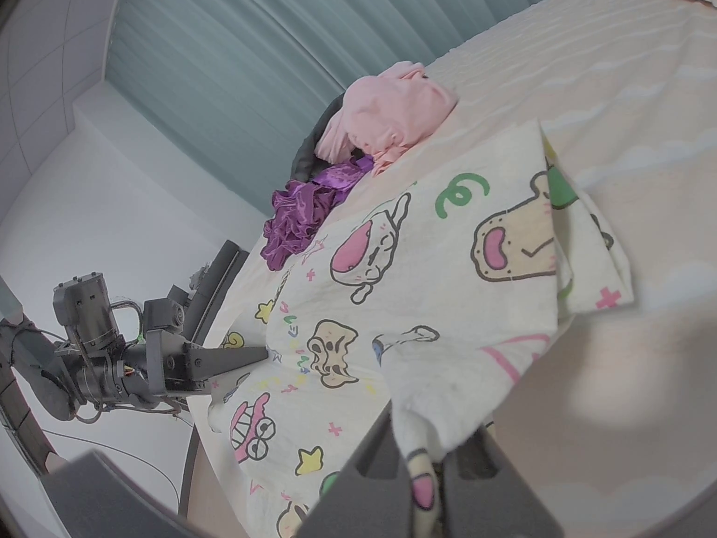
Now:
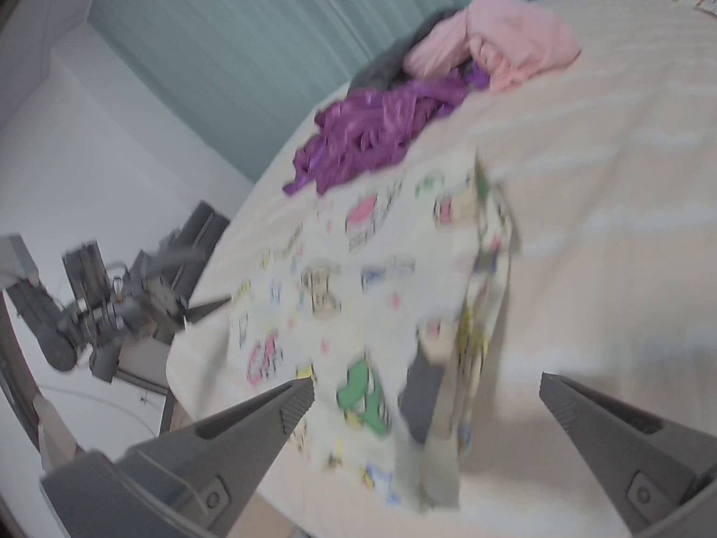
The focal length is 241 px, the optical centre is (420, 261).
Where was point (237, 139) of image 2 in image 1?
[255, 185]
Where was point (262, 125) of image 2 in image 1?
[275, 172]
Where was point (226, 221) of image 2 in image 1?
[245, 259]
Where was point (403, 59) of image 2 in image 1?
[314, 151]
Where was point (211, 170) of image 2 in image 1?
[234, 212]
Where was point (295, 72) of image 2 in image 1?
[296, 124]
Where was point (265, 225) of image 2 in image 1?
[250, 283]
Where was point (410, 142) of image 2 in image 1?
[316, 229]
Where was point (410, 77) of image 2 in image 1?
[324, 164]
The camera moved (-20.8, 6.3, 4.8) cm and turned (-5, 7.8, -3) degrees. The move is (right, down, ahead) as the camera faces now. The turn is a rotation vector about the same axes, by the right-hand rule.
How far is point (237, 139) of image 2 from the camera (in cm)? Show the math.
Match in image 1: (255, 185)
Lens distortion: too large to triangulate
Depth ≈ 159.3 cm
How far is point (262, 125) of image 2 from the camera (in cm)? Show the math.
Match in image 1: (275, 172)
Lens distortion: too large to triangulate
Depth ≈ 150.9 cm
